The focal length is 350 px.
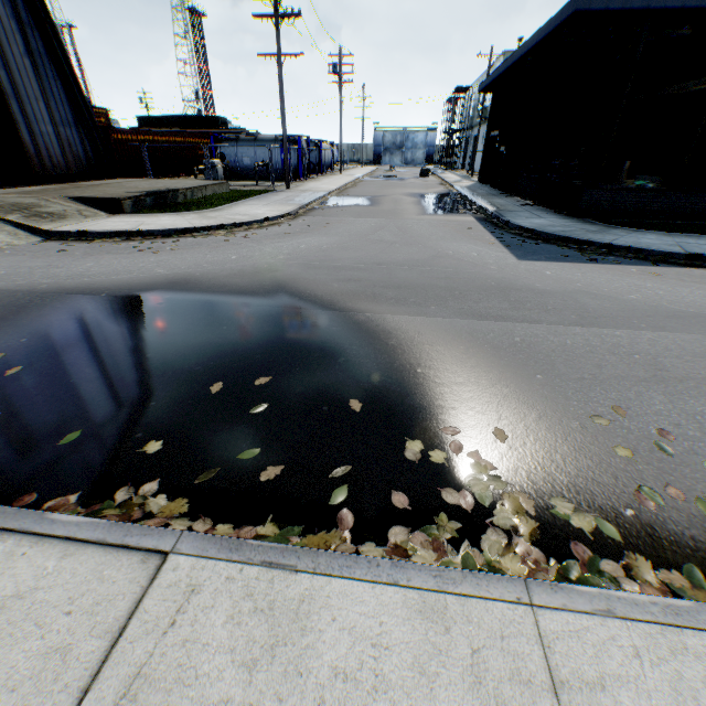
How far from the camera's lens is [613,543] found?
2.21 meters

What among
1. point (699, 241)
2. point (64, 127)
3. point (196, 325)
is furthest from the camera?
point (64, 127)

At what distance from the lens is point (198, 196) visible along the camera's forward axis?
16188 mm

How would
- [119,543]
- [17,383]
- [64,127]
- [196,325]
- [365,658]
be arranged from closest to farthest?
[365,658] < [119,543] < [17,383] < [196,325] < [64,127]

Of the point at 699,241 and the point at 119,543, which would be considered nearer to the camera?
the point at 119,543

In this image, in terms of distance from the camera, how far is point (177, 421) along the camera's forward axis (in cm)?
314

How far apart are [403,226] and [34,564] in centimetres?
1165

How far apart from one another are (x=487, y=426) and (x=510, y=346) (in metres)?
1.69

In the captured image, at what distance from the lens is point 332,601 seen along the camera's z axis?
172cm

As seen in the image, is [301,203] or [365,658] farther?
[301,203]

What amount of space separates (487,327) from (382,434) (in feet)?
8.96

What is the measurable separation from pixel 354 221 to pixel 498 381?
10151 millimetres

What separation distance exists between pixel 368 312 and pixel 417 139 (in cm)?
7257

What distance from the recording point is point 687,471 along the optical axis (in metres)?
2.72

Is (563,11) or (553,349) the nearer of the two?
(553,349)

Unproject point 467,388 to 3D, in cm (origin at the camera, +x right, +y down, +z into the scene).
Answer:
(118, 37, 364)

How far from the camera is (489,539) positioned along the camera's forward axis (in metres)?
2.21

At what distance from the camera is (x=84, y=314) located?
5.13 metres

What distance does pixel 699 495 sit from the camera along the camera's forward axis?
2527 millimetres

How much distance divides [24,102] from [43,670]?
834 inches

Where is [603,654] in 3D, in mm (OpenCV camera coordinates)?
(1103, 1325, 1551)

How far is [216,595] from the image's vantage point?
1.74m

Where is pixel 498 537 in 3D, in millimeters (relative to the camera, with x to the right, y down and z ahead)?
(913, 1162, 2221)
